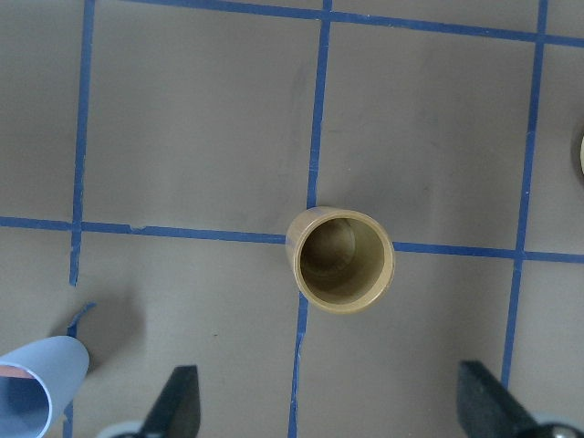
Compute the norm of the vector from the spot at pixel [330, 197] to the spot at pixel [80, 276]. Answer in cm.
27.9 cm or so.
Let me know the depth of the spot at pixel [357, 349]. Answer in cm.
About 47.1 cm from the camera.
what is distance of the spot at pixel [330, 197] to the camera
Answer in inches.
About 18.0 in from the camera.
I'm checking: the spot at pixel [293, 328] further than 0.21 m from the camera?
yes
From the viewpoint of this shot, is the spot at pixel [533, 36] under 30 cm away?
no
